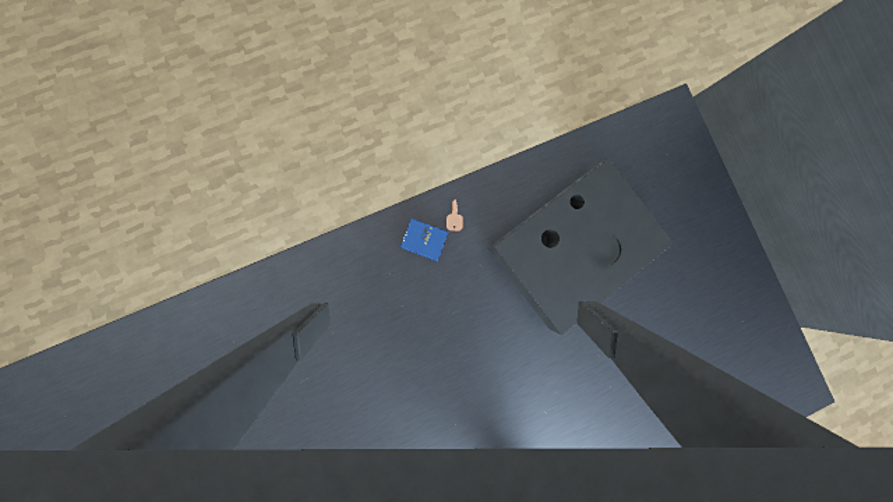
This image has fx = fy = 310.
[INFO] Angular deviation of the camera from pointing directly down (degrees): 5
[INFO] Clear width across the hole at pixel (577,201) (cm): 2.1
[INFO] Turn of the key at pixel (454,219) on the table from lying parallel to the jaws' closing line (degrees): 88
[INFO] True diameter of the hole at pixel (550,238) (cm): 2.6
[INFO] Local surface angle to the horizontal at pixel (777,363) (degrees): 0
